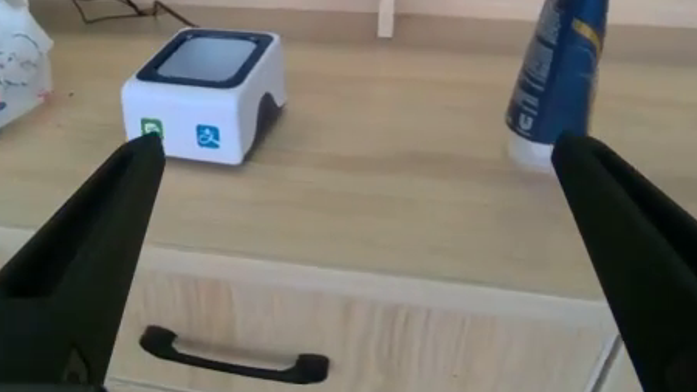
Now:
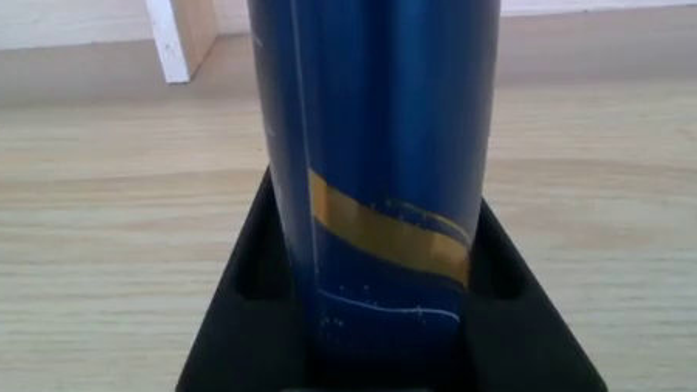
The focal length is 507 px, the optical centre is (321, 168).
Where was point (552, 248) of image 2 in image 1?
[614, 122]
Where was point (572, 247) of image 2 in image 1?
[624, 122]
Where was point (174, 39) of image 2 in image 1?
[391, 10]
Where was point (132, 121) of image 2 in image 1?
[370, 54]
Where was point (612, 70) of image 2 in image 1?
[655, 58]
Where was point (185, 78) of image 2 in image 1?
[390, 35]
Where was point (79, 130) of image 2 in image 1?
[340, 55]
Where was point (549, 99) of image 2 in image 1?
[616, 68]
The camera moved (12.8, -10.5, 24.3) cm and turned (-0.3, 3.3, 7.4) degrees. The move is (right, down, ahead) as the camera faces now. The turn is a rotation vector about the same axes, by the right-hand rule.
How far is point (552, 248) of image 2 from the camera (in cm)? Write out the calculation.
Same point in image 1: (614, 122)
Lens distortion: small
With the camera's turn undone = (614, 122) rotated by (0.3, -3.3, -7.4) degrees = (568, 86)
Shift in y = 86 - 248 = -162 px
Pixels from centre = 86 - 168 = -82 px
Depth = (focal length * move down - pixels from centre * move ahead) / shift = (507 * (-10.5) - (-82) * 24.3) / (-162) = (-5323.5 - (-1992.6)) / (-162) = -3330.9 / (-162) = 20.6 cm
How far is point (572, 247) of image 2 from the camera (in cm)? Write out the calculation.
Same point in image 1: (624, 122)
Lens distortion: small
With the camera's turn undone = (624, 122) rotated by (0.3, -3.3, -7.4) degrees = (578, 85)
Shift in y = 85 - 247 = -162 px
Pixels from centre = 85 - 168 = -83 px
Depth = (focal length * move down - pixels from centre * move ahead) / shift = (507 * (-10.5) - (-83) * 24.3) / (-162) = (-5323.5 - (-2016.9)) / (-162) = -3306.6 / (-162) = 20.4 cm
